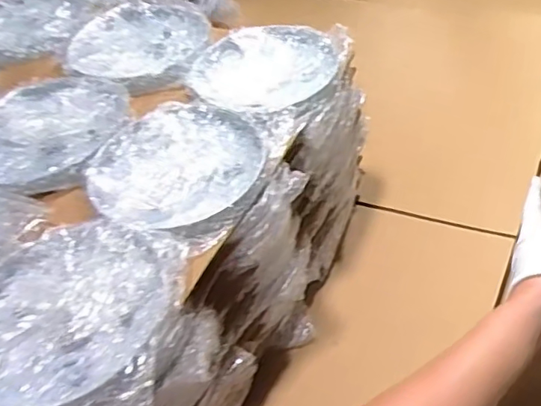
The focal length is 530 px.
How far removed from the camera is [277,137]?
1.511ft

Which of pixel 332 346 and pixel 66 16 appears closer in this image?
pixel 332 346

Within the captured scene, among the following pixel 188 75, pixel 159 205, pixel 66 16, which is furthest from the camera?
pixel 66 16

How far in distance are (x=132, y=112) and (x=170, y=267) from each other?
184mm

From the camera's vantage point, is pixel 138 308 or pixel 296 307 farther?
pixel 296 307

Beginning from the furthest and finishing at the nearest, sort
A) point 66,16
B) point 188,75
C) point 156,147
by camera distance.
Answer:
point 66,16
point 188,75
point 156,147

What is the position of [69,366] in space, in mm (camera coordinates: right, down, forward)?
(-121, 104, 366)

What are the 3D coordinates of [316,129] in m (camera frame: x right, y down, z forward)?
(0.044, -0.065, 0.482)

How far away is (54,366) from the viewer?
0.368m

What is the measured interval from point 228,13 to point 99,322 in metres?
0.694

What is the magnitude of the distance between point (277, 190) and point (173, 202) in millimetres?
78

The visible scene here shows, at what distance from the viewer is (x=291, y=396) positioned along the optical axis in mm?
512

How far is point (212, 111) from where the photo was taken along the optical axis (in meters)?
0.493

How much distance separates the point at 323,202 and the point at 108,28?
0.915 feet

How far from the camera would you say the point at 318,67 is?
1.726 ft

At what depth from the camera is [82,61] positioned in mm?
573

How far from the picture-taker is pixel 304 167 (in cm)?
49.1

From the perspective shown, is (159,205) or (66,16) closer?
(159,205)

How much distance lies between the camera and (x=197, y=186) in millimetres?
449

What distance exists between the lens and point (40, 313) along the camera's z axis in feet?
1.303

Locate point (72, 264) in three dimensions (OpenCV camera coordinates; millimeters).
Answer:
(-133, 45, 415)

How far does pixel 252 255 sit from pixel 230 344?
2.90 inches

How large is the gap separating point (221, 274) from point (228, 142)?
116mm
